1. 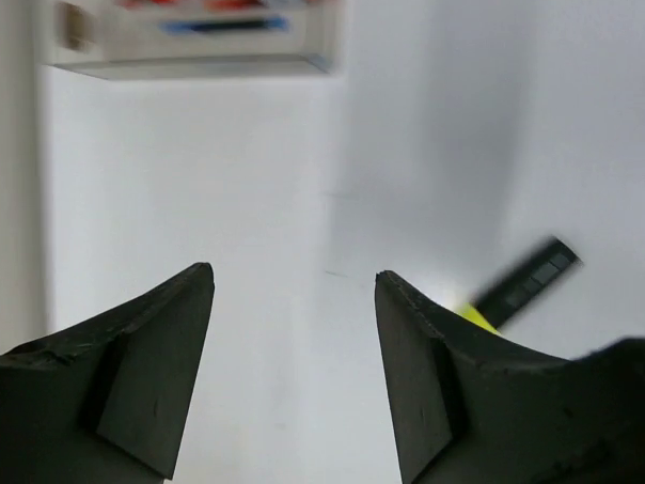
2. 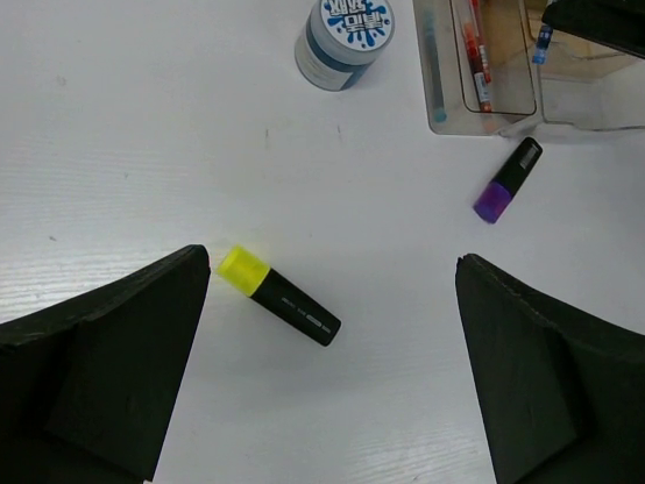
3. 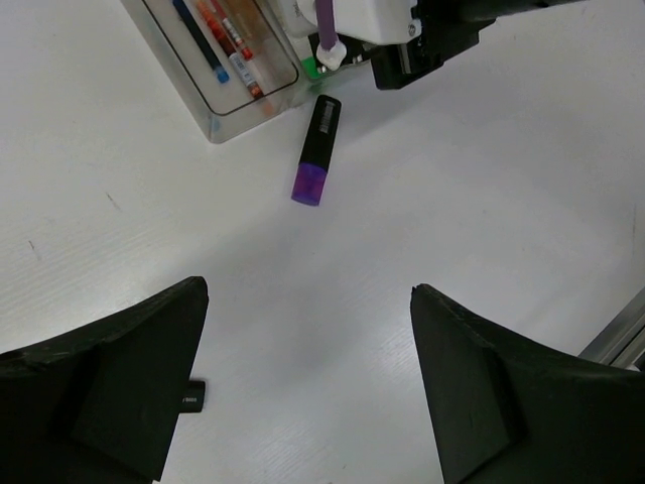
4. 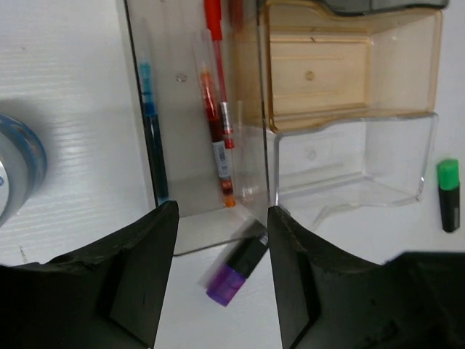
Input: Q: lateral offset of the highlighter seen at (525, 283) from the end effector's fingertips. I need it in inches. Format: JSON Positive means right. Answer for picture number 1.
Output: {"right_in": 6.0}
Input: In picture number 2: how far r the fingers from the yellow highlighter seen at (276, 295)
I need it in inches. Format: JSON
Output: {"answer_in": 8.1}
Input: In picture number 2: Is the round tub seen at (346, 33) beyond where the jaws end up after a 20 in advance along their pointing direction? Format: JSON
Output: {"answer": false}
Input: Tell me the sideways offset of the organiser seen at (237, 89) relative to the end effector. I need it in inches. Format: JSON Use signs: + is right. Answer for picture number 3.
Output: {"right_in": -2.8}
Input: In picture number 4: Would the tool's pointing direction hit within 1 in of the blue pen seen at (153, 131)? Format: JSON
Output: {"answer": false}
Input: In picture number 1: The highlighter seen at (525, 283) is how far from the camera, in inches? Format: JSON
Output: {"answer_in": 11.2}
